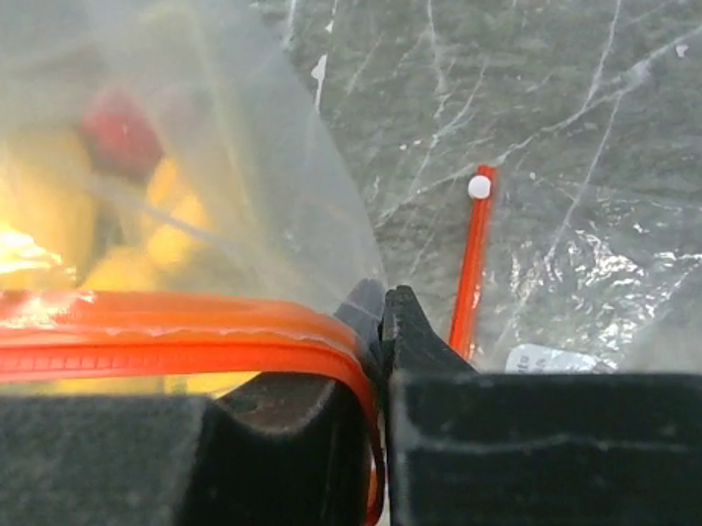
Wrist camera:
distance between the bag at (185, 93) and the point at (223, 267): 15 cm.
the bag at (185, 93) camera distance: 47 cm.
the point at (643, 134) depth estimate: 39 cm.
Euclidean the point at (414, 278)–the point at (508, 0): 22 cm.
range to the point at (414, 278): 40 cm.
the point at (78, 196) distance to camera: 44 cm.
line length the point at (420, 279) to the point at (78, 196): 25 cm.
